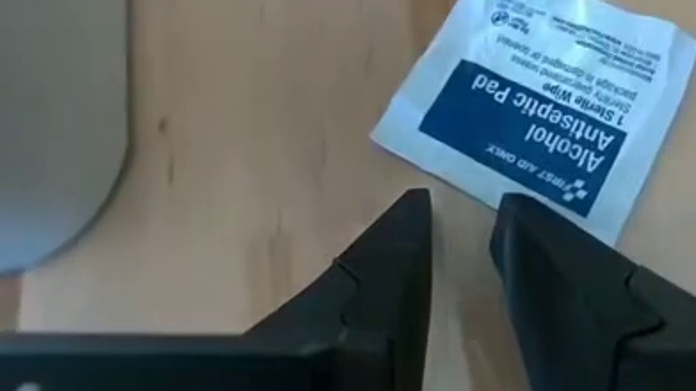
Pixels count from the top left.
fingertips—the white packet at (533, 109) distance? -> 0.025 metres.
